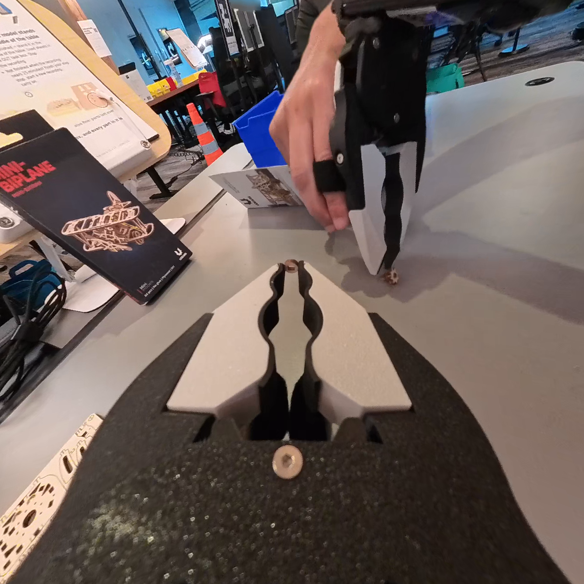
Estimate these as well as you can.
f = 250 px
Checking: how far is the black model box at <95, 215> from my camera right now? The camera is 27.1 centimeters from the black model box at <95, 215>.
What's the distance from my viewpoint to the grey table at <474, 347>? Somewhere near 16.3 centimeters.
Estimate depth: the instruction booklet at <262, 189>. The camera is 34.4 centimeters from the instruction booklet at <262, 189>.
Distance of the gear at <390, 277> from the lens? Maybe 21.4 centimeters.
